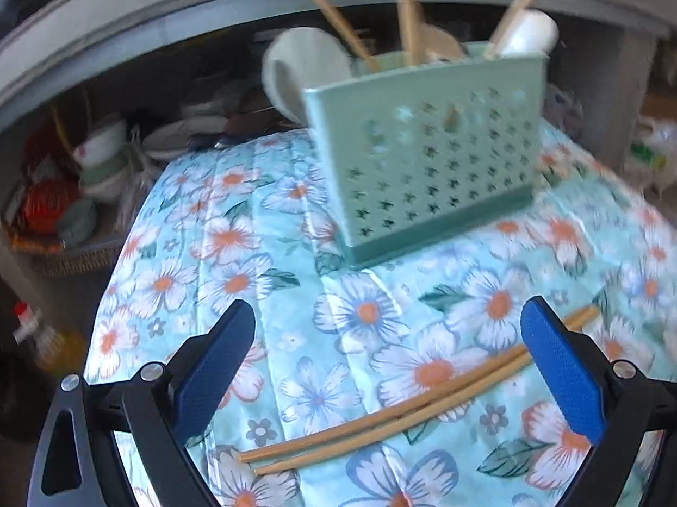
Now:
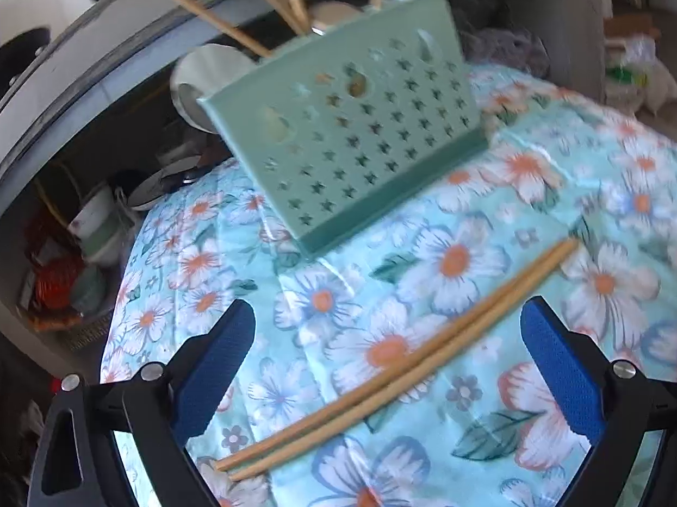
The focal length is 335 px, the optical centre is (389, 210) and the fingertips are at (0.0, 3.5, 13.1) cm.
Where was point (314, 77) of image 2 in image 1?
[419, 103]
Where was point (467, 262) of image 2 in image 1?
[510, 307]
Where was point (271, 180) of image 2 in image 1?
[348, 187]
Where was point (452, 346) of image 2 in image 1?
[490, 379]
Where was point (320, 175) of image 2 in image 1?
[392, 194]
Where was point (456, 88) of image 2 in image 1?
[526, 147]
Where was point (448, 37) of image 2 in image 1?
[535, 99]
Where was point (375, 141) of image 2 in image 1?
[448, 176]
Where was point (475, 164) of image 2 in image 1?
[522, 218]
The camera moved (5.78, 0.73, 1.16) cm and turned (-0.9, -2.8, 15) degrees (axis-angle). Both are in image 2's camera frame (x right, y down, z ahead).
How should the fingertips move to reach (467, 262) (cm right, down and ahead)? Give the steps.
In image 1: (510, 307)
Lens distortion: too large to triangulate
Estimated depth ≈ 19.0 cm
Right of the camera ≈ 4.6 cm
Down from the camera ≈ 3.0 cm
From the fingertips = (right, down, depth) - fingertips = (4.6, 3.0, 19.0) - (0.0, 3.5, 13.1) = (4.6, -0.5, 5.9) cm
Between the fingers? no
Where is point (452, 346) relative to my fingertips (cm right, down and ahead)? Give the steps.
In image 1: (490, 379)
Lens distortion: too large to triangulate
Estimated depth ≈ 15.5 cm
Right of the camera ≈ 3.2 cm
Down from the camera ≈ 6.8 cm
From the fingertips = (right, down, depth) - fingertips = (3.2, 6.8, 15.5) - (0.0, 3.5, 13.1) = (3.2, 3.3, 2.4) cm
Between the fingers? no
